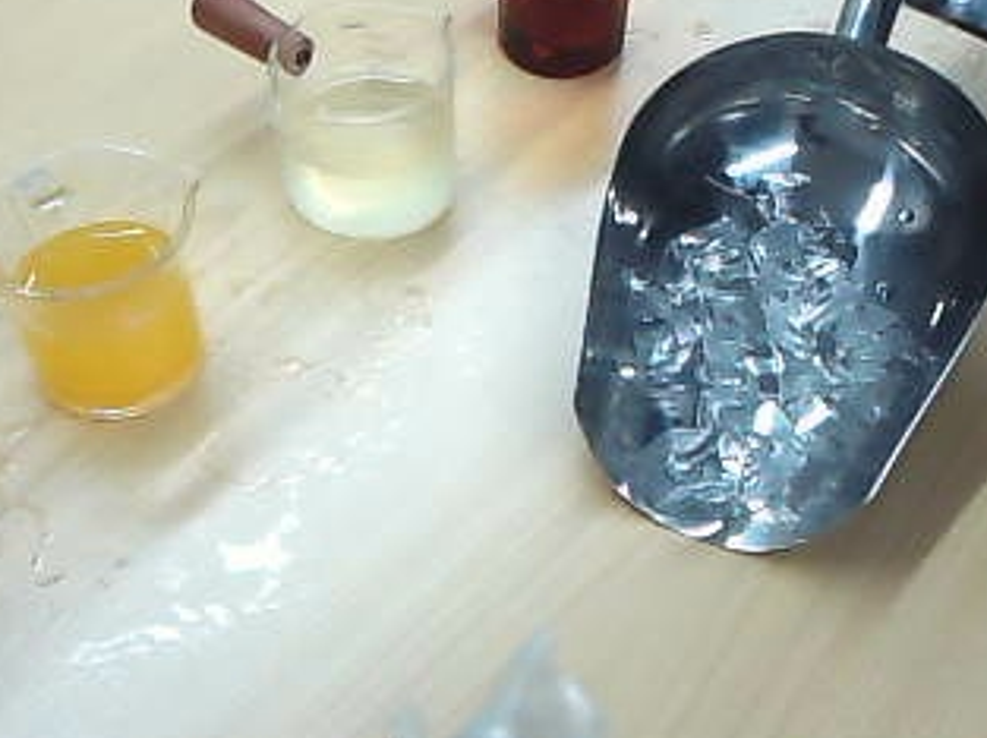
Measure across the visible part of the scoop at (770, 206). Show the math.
Actual size ≈ 12.3 cm
Edge pixels: (622, 136), (982, 306)
Size in the image = sqrt((982 - 622)^2 + (306 - 136)^2) = 398 px
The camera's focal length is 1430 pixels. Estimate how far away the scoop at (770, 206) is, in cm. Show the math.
Distance = focal length * actual size / size in the image = 1430 * 12.3 / 398 = 44.2 cm
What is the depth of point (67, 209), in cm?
42.1
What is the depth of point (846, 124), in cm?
45.7
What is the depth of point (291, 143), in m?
0.467
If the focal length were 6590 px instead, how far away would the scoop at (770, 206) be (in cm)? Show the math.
Distance = focal length * actual size / size in the image = 6590 * 12.3 / 398 = 203.7 cm
